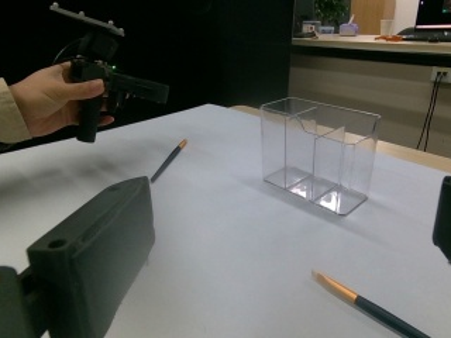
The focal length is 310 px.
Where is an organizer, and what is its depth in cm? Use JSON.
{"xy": [319, 154], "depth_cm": 32.4}
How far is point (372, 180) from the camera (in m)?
0.406
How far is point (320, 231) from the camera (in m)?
0.315
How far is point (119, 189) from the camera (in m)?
0.079
